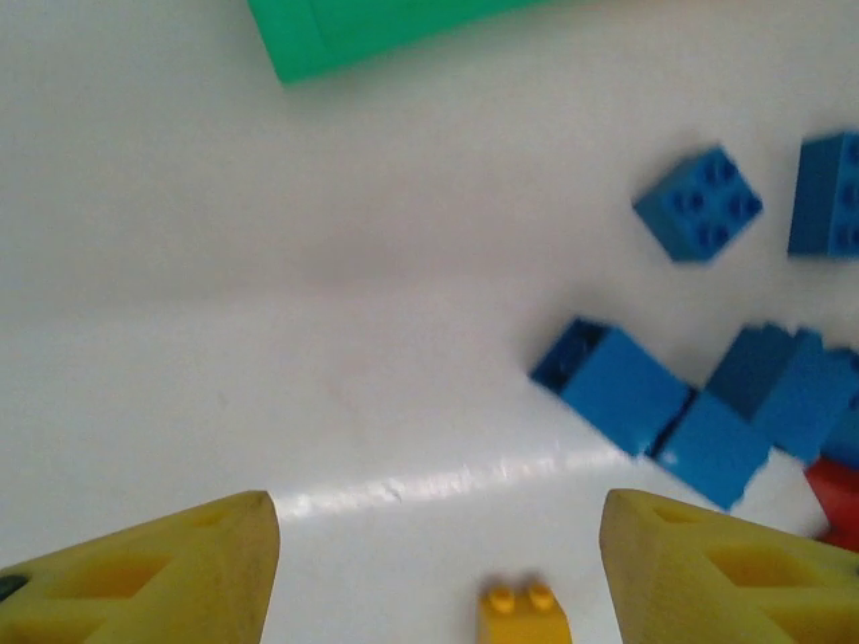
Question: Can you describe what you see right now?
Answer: Several blue toy bricks lie on the right side of a pale surface, with a red piece at the right edge, a yellow brick at the bottom, a green object at the top and my two yellow gripper fingers in the lower corners.

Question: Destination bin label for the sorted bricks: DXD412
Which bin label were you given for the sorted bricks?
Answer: DXD412

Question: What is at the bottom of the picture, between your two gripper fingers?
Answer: A yellow toy brick

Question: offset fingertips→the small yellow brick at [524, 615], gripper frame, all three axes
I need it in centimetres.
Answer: 3.4 cm to the right; 11.9 cm down; 6.5 cm forward

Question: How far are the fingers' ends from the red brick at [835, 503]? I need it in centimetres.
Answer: 22.1 cm

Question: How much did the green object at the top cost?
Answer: I can't tell its price from what I see.

